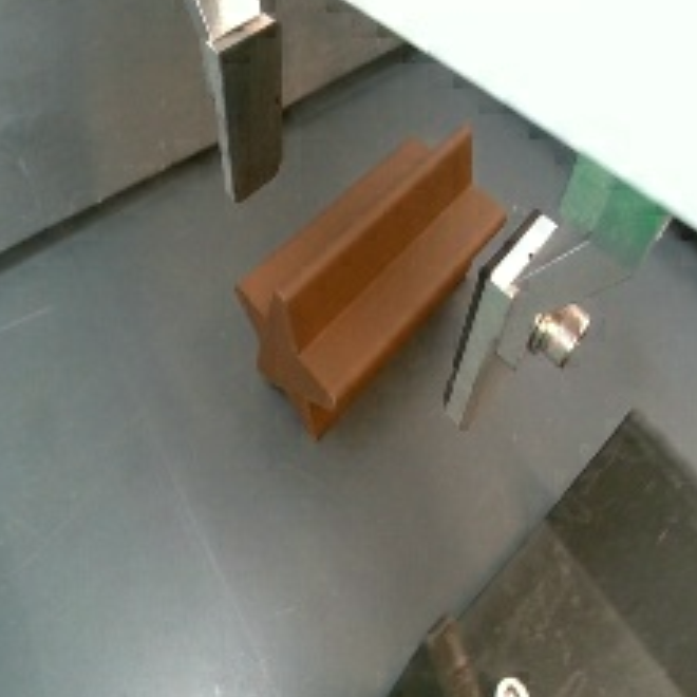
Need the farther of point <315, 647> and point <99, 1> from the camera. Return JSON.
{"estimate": "point <99, 1>"}
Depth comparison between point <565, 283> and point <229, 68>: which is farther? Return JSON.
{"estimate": "point <229, 68>"}
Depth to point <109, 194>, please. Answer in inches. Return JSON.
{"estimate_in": 9.3}
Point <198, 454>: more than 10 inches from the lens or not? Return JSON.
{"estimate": false}
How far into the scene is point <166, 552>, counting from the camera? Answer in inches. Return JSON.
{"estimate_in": 6.7}
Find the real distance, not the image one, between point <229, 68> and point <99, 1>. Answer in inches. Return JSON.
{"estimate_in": 5.6}
